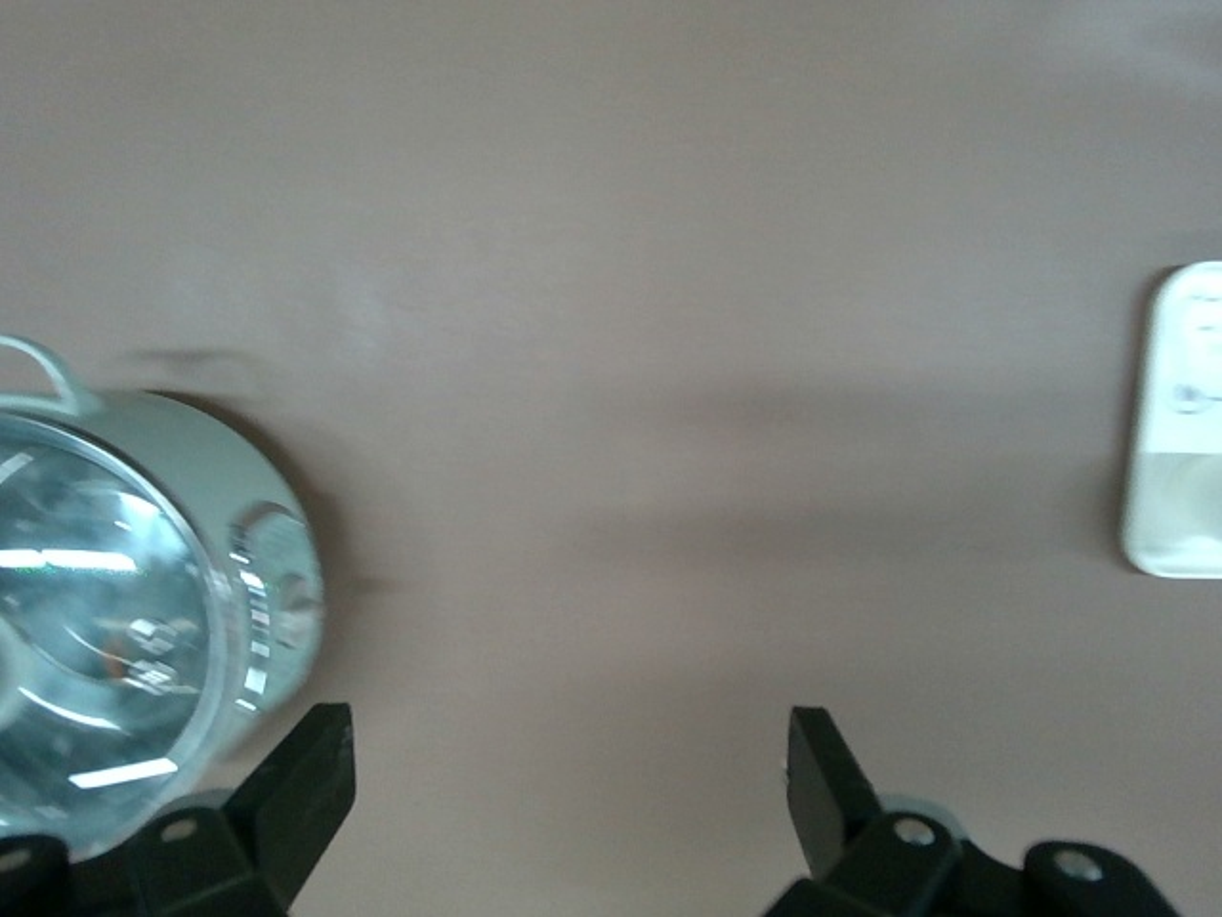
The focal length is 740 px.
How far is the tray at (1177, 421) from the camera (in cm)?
52.5
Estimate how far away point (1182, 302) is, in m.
0.511
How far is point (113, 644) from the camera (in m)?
0.462
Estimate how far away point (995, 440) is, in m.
0.522
